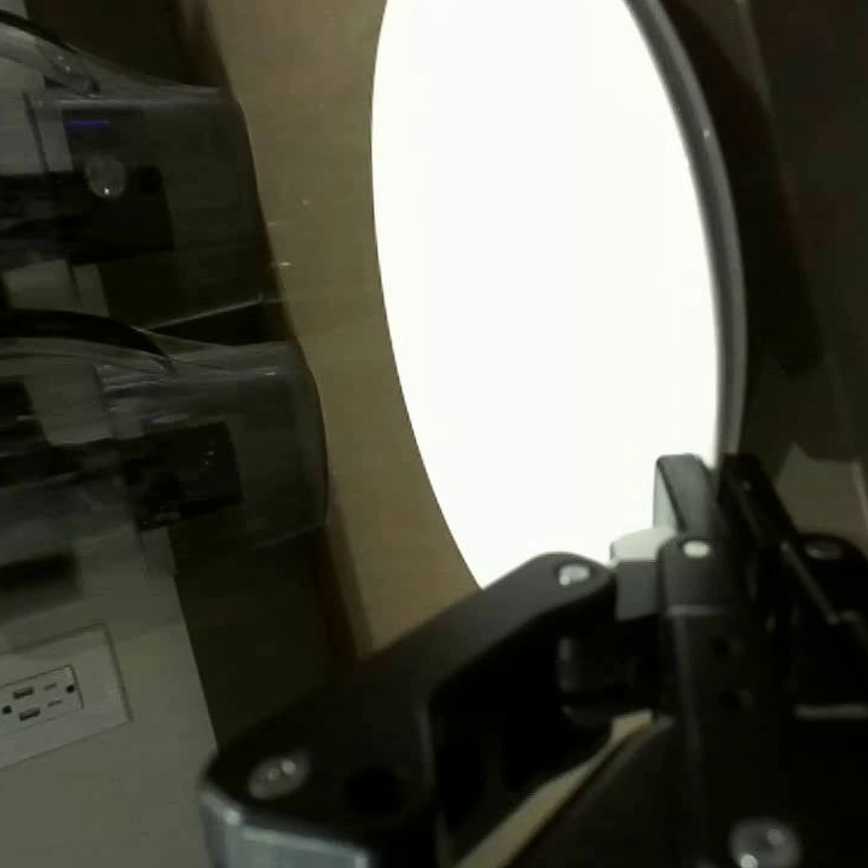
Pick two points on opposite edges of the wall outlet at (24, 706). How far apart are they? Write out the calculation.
Physical size ≈ 7.6 cm
Endpoints: (8, 654), (39, 752)
Size in the image = √((39 − 8)² + (752 − 654)²) = 103 px
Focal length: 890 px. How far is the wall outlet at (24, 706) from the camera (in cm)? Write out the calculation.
Depth = focal length × physical size ÷ size in the image = 890 × 7.6 ÷ 103 = 65.7 cm
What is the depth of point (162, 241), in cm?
60.0
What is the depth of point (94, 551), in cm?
56.7
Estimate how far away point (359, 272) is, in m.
0.446
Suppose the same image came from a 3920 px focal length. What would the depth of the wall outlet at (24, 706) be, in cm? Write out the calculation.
Depth = focal length × physical size ÷ size in the image = 3920 × 7.6 ÷ 103 = 289.2 cm
